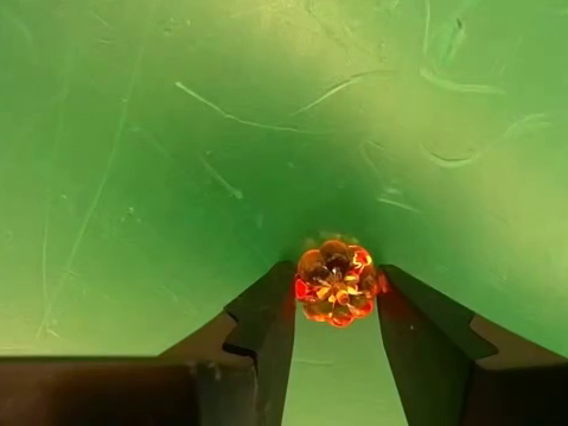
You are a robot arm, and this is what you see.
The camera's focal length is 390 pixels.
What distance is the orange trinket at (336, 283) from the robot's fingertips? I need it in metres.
0.013 m

